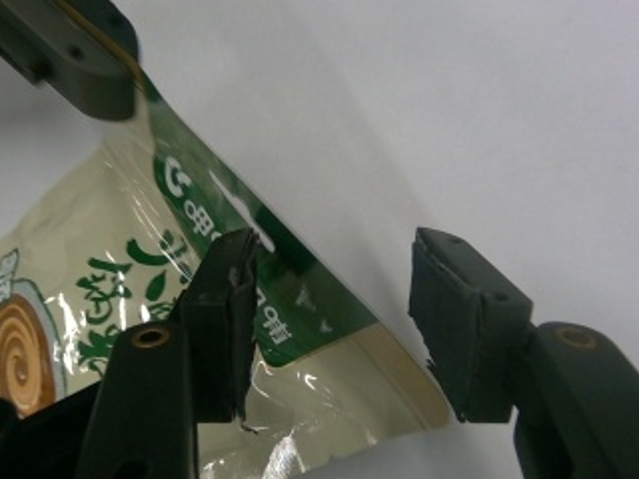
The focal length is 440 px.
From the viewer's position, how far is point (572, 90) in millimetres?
164

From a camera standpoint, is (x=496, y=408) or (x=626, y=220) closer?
(x=496, y=408)

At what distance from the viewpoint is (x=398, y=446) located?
0.443 ft

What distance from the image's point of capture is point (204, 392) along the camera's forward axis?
0.236 ft

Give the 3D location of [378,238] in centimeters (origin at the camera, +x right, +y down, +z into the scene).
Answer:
(2.1, 0.0, 15.8)

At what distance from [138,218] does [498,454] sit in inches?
5.96

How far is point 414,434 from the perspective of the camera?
0.135m

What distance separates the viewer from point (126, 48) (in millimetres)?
97

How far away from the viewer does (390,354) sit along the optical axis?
0.132m

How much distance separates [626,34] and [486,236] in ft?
0.316

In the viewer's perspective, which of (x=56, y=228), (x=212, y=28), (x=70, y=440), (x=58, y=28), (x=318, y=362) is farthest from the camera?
(x=212, y=28)

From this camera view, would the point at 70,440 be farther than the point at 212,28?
No

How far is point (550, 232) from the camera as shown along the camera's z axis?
0.148 meters

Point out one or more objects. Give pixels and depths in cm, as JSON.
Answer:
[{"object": "pouch", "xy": [124, 232], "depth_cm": 17.1}]

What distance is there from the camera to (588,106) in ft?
0.526

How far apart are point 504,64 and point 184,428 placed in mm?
175

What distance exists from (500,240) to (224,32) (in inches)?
6.13

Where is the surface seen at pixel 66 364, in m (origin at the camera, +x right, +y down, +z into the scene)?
(-0.090, 0.044, 0.149)
